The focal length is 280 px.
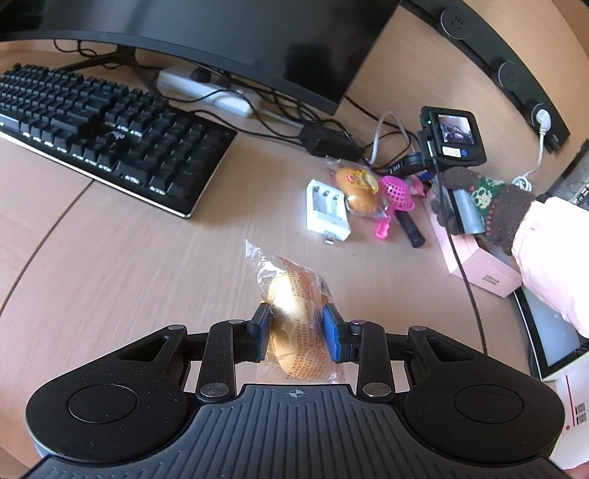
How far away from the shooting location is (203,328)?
18.6cm

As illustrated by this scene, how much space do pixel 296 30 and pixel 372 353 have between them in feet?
1.107

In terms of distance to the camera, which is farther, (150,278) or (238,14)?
(238,14)

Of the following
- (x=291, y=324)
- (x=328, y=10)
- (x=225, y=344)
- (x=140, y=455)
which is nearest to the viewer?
(x=140, y=455)

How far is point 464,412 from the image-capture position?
48mm

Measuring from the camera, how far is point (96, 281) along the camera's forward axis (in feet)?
0.543

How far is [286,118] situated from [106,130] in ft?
1.031

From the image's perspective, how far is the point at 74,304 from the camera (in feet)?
0.481

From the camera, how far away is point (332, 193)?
34.6 cm

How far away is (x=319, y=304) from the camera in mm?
143

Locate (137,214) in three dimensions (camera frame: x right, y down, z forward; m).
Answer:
(-0.135, -0.029, 0.217)

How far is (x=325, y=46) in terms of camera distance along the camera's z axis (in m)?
0.267

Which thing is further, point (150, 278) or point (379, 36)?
point (379, 36)

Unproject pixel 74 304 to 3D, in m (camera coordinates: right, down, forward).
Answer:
(-0.151, 0.039, 0.147)

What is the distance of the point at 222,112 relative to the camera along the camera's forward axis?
38.6 cm

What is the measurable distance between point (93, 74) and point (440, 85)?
596 mm

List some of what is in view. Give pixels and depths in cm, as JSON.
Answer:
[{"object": "wrapped bread bun", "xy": [294, 294], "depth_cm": 14.1}, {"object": "pink box", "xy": [478, 264], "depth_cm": 37.9}, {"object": "keyboard", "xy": [103, 133], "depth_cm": 20.8}]

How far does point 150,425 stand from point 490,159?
681 mm
